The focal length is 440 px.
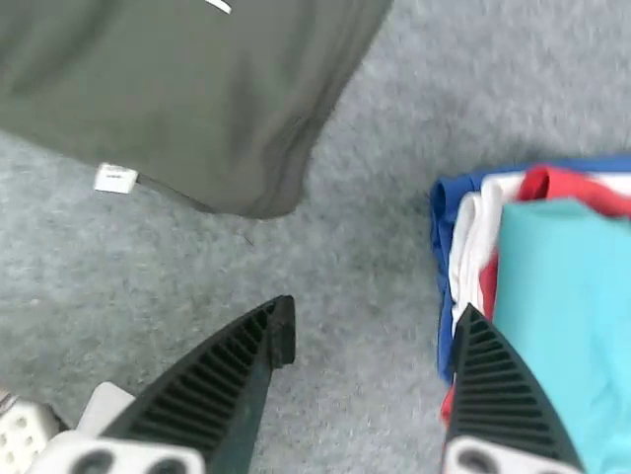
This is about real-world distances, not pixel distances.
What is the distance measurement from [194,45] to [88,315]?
13.4 centimetres

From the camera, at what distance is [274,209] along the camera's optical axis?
0.223 m

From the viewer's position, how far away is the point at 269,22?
0.699ft

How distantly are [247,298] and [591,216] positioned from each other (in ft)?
0.519

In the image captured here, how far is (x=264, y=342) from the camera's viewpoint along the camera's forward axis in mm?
115

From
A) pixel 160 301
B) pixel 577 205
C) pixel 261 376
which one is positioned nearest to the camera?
pixel 261 376

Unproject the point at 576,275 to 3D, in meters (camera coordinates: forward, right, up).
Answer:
(0.185, 0.104, -0.016)

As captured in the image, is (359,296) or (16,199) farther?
(359,296)

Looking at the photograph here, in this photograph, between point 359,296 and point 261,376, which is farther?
point 359,296

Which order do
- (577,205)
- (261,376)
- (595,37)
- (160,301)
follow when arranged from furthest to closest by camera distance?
1. (595,37)
2. (160,301)
3. (577,205)
4. (261,376)

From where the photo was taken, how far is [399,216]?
0.787ft

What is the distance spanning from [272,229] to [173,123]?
6.8 cm

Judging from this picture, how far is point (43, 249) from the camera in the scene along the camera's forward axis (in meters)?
0.200

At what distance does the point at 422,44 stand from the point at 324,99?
6.0cm

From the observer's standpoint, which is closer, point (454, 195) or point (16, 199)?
point (16, 199)

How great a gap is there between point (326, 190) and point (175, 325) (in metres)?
0.100

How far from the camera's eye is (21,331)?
201mm

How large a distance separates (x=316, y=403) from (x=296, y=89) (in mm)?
163

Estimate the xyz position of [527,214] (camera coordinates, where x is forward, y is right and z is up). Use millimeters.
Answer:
(181, 82, 9)

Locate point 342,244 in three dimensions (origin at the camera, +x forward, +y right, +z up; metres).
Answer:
(0.234, 0.009, -0.004)

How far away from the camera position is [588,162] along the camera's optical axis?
0.251m

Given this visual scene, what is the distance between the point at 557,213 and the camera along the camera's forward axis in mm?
181

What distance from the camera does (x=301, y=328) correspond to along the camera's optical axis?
0.766 ft
